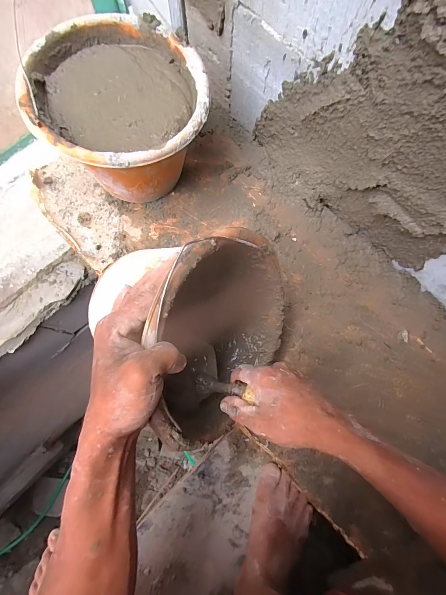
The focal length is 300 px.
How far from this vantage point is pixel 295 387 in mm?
305

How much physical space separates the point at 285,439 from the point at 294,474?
221 mm

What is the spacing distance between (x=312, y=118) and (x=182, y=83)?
0.650 feet

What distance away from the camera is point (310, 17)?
363 millimetres

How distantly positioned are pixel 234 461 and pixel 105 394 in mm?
358

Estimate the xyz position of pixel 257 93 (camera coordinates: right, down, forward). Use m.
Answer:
(0.059, -0.347, 0.514)

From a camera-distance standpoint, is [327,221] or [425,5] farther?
[327,221]

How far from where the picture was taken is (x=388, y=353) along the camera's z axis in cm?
51.8

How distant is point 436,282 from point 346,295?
0.146 meters

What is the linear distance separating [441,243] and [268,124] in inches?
13.58

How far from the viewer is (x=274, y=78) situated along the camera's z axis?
1.524 ft

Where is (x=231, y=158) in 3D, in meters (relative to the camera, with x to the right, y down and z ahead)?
(0.017, -0.270, 0.587)

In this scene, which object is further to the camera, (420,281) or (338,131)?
(420,281)

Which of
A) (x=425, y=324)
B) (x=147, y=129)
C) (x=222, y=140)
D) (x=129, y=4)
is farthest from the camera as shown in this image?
(x=129, y=4)

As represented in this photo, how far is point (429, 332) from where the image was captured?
1.754 ft

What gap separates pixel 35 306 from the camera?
69.4 cm

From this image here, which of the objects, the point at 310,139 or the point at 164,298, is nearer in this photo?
the point at 164,298

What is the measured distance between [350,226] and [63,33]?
541mm

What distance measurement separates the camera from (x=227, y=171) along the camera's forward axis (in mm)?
582

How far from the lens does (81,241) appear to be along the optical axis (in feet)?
1.736

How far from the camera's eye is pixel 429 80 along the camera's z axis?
1.002 ft

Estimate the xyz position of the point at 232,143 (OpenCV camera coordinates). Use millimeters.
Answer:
(19, -302, 594)

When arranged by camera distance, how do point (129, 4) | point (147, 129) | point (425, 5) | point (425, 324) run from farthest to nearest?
1. point (129, 4)
2. point (425, 324)
3. point (147, 129)
4. point (425, 5)
